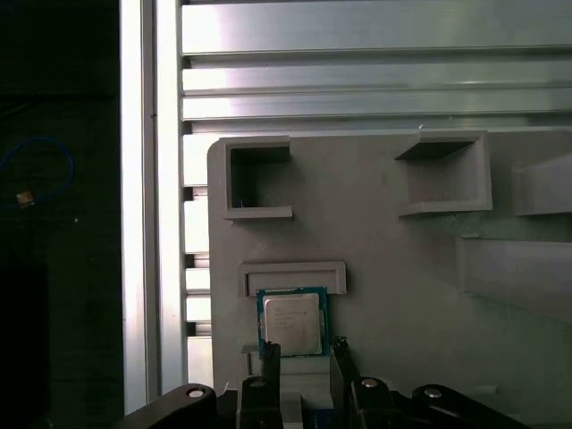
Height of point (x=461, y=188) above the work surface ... 2.9 cm
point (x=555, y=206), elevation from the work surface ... 3.5 cm
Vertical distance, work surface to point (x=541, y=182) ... 2.7 cm
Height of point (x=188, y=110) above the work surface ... 0.0 cm
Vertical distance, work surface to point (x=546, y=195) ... 3.0 cm
